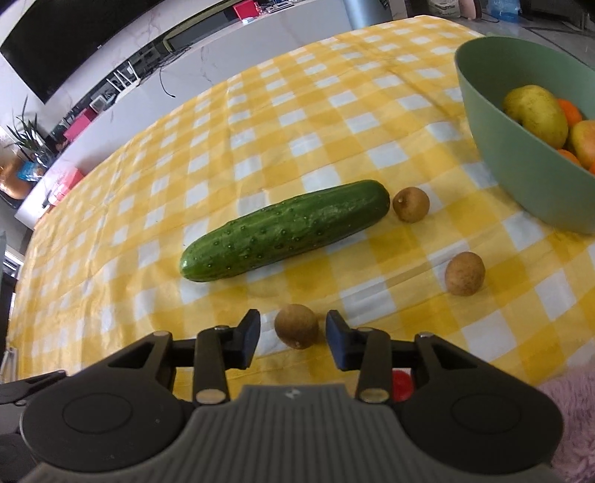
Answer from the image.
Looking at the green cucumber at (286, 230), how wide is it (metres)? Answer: The green cucumber at (286, 230): about 0.037 metres.
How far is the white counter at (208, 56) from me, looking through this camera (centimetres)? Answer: 121.8 centimetres, roughly.
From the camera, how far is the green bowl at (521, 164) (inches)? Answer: 4.4 inches, roughly.
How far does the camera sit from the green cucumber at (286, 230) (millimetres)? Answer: Roughly 174 millimetres from the viewpoint.
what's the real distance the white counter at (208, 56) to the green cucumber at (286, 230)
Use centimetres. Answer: 156.1 centimetres or so.
